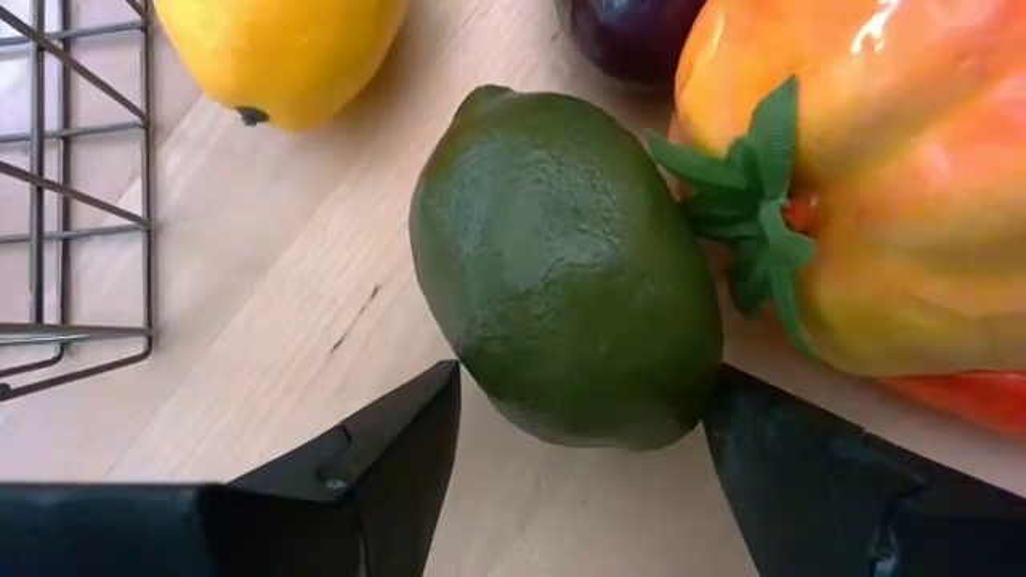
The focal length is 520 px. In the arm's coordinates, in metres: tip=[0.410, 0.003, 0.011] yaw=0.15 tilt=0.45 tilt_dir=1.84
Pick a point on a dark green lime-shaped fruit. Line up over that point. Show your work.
Dark green lime-shaped fruit: at (565, 271)
Going straight down, the gripper lands at: (565, 384)
Offset right in the image: about -0.001 m
Offset up in the image: about 0.018 m
Image right, in the arm's axes = (cos(yaw), sin(yaw)) = (cos(0.15), sin(0.15)) = (0.989, 0.149)
Image up, in the arm's axes = (-sin(yaw), cos(yaw)) = (-0.149, 0.989)
Move = offset right * image right + offset up * image up = -0.001 * (0.989, 0.149) + 0.018 * (-0.149, 0.989) = (-0.004, 0.018) m
Target = tip + move = (0.410, 0.003) + (-0.004, 0.018) = (0.406, 0.021) m
Distance to move = sqrt((-0.004)^2 + 0.018^2) = 0.018 m
Lined up before moving (within 0.02 m)? 0.018 < 0.02, so yes
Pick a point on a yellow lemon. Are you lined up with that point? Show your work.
Yellow lemon: at (281, 53)
Going straight down, the gripper lands at: (565, 384)
Offset right in the image: about -0.053 m
Offset up in the image: about 0.063 m
Image right, in the arm's axes = (cos(yaw), sin(yaw)) = (cos(0.15), sin(0.15)) = (0.989, 0.149)
Image up, in the arm's axes = (-sin(yaw), cos(yaw)) = (-0.149, 0.989)
Move = offset right * image right + offset up * image up = -0.053 * (0.989, 0.149) + 0.063 * (-0.149, 0.989) = (-0.062, 0.054) m
Target = tip + move = (0.410, 0.003) + (-0.062, 0.054) = (0.348, 0.057) m
Distance to move = sqrt((-0.062)^2 + 0.054^2) = 0.082 m
Lined up (within 0.02 m)? 0.082 >= 0.02, so no
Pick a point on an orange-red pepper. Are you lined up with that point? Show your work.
Orange-red pepper: at (874, 178)
Going straight down, the gripper lands at: (565, 384)
Offset right in the image: about 0.040 m
Offset up in the image: about 0.029 m
Image right, in the arm's axes = (cos(yaw), sin(yaw)) = (cos(0.15), sin(0.15)) = (0.989, 0.149)
Image up, in the arm's axes = (-sin(yaw), cos(yaw)) = (-0.149, 0.989)
Move = offset right * image right + offset up * image up = 0.040 * (0.989, 0.149) + 0.029 * (-0.149, 0.989) = (0.035, 0.035) m
Target = tip + move = (0.410, 0.003) + (0.035, 0.035) = (0.445, 0.038) m
Distance to move = sqrt(0.035^2 + 0.035^2) = 0.049 m
Lined up (within 0.02 m)? 0.049 >= 0.02, so no
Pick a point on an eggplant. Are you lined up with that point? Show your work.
Eggplant: at (634, 37)
Going straight down, the gripper lands at: (565, 384)
Offset right in the image: about 0.014 m
Offset up in the image: about 0.069 m
Image right, in the arm's axes = (cos(yaw), sin(yaw)) = (cos(0.15), sin(0.15)) = (0.989, 0.149)
Image up, in the arm's axes = (-sin(yaw), cos(yaw)) = (-0.149, 0.989)
Move = offset right * image right + offset up * image up = 0.014 * (0.989, 0.149) + 0.069 * (-0.149, 0.989) = (0.004, 0.070) m
Target = tip + move = (0.410, 0.003) + (0.004, 0.070) = (0.414, 0.073) m
Distance to move = sqrt(0.004^2 + 0.070^2) = 0.070 m
Lined up (within 0.02 m)? 0.070 >= 0.02, so no
